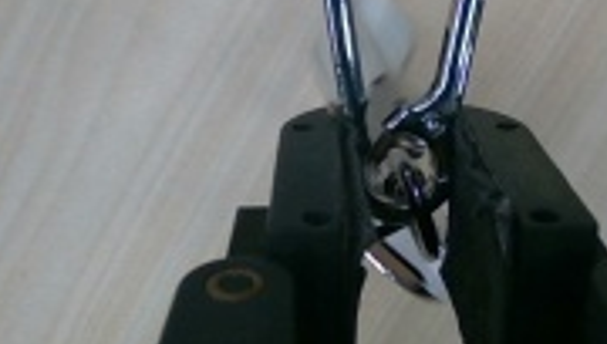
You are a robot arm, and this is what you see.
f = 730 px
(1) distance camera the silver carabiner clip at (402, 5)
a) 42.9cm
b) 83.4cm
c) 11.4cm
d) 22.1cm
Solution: d) 22.1cm
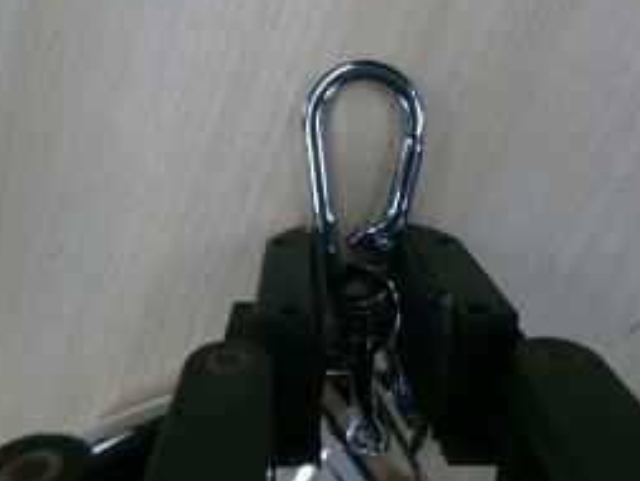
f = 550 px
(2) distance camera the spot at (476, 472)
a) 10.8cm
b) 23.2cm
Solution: a) 10.8cm
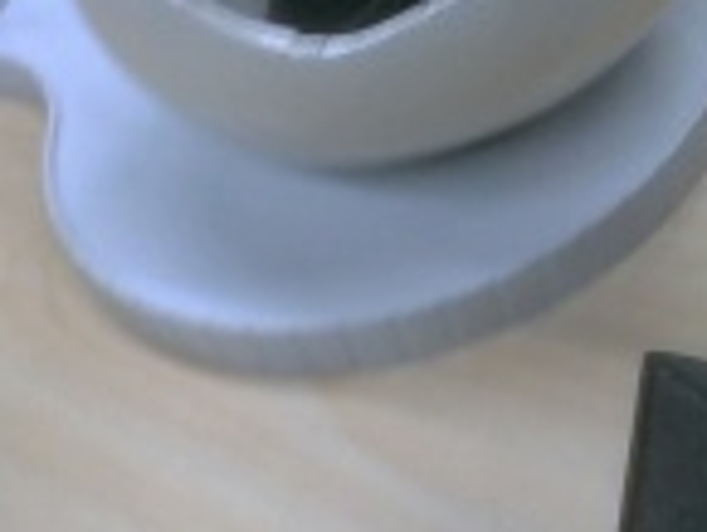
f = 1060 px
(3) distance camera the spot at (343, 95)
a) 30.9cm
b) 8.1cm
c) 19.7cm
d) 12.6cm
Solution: c) 19.7cm
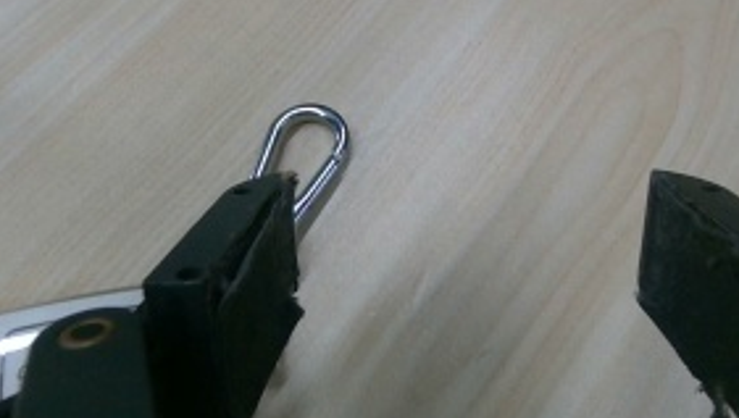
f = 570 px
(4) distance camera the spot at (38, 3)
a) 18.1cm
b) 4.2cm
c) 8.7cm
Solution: a) 18.1cm
